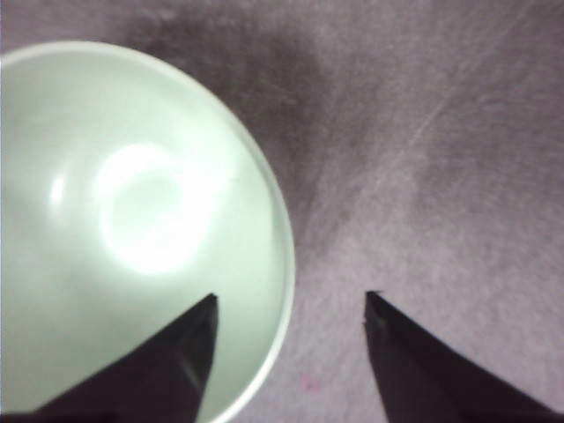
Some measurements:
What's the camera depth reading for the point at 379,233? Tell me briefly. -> About 17.0 centimetres.
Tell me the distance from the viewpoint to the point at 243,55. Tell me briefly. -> 16.6 centimetres.
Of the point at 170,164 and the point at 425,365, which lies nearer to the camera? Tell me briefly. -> The point at 425,365 is closer.
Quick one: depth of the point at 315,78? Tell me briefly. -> I'd estimate 16.4 centimetres.
